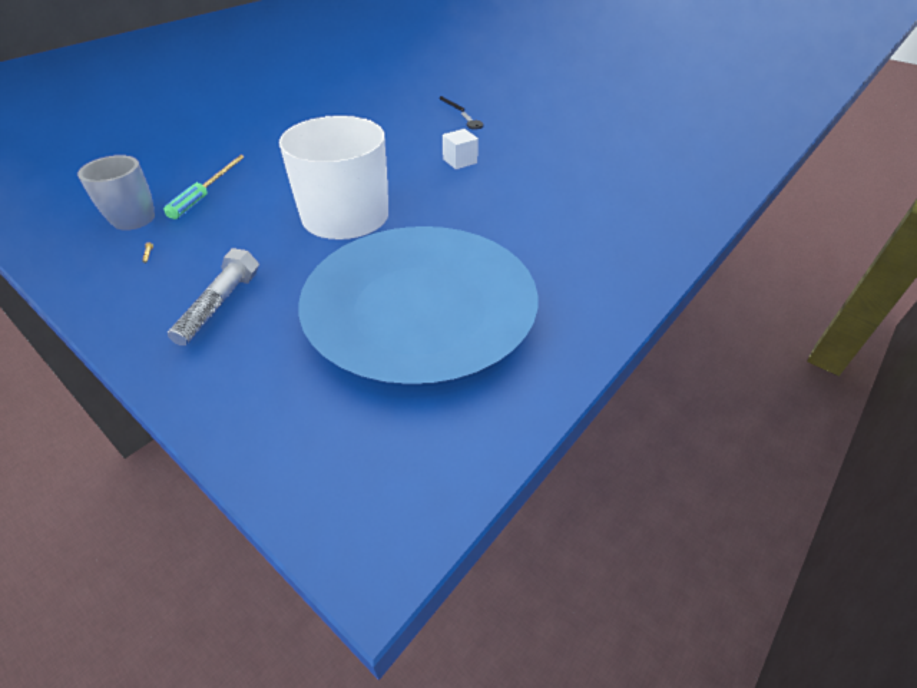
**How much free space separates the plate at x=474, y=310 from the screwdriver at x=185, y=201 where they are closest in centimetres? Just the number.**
18.2

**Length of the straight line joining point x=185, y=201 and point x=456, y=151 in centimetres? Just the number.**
28.2

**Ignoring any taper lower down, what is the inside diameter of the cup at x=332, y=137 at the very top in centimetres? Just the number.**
8.9

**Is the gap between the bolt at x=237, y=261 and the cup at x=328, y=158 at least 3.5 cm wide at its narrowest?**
yes

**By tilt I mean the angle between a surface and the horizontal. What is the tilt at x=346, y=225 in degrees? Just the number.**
87

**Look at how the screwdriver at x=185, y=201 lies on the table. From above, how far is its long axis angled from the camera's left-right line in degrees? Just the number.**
73

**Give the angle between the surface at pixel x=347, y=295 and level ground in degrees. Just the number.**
23

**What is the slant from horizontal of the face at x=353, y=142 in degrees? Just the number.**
88

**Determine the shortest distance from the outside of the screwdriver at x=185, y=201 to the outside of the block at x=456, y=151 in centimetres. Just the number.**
22.5

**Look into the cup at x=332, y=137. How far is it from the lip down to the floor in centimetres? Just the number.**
7.0

